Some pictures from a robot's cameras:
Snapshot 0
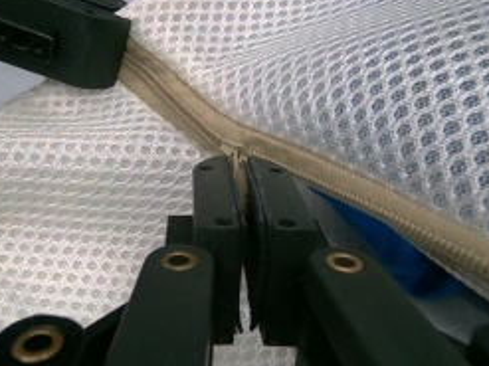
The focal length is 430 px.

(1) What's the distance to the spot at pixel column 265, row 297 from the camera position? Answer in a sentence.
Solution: It's roughly 7.7 centimetres from the lens.
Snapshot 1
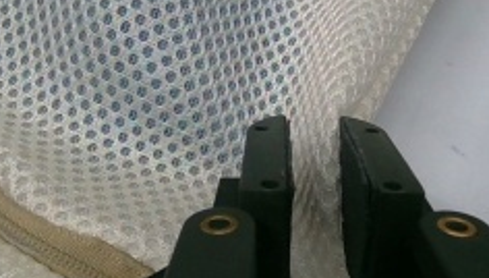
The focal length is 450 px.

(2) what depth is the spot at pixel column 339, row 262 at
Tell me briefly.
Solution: Approximately 9.6 centimetres.
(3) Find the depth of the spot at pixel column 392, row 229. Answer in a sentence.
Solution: The camera is 7.4 centimetres from the spot at pixel column 392, row 229.
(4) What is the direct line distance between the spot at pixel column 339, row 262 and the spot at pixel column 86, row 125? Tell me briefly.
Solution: Around 8.3 centimetres.
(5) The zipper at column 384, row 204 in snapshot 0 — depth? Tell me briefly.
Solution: 9.6 centimetres from the camera.
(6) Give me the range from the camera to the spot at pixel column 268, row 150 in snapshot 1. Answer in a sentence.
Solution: The depth is 9.0 centimetres.
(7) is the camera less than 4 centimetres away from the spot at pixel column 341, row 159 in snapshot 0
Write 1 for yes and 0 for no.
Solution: 0
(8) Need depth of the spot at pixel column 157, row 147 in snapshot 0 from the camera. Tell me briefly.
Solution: Somewhere near 11.6 centimetres.
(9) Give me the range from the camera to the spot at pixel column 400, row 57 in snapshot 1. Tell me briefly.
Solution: Roughly 13.9 centimetres.
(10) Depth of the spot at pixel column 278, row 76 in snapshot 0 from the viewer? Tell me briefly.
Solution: Depth: 11.3 centimetres.
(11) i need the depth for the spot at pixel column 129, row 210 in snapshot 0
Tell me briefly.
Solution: About 11.2 centimetres.
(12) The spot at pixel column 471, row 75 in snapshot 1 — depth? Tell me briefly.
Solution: Approximately 16.0 centimetres.
